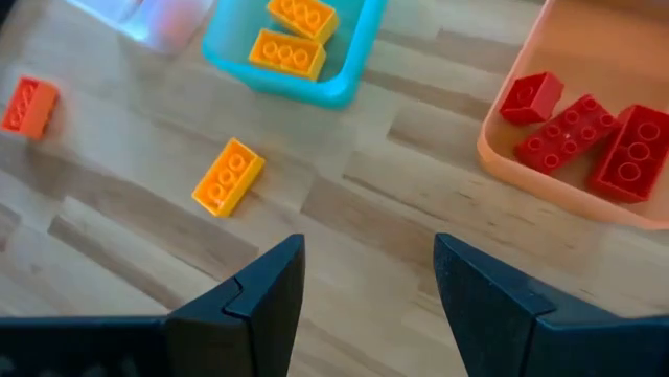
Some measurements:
Q1. Could you estimate how far the orange bin at column 507, row 145 is from the camera, in centimetres? Leave out the unit.
A1. 27.9

Q2. Depth to the yellow-orange block at column 227, row 175, please. Use centimetres. Leave out the unit.
A2. 30.6

Q3. What distance is the surface at column 262, row 174 from the camera at, in centimetres? Leave out the unit.
A3. 31.9

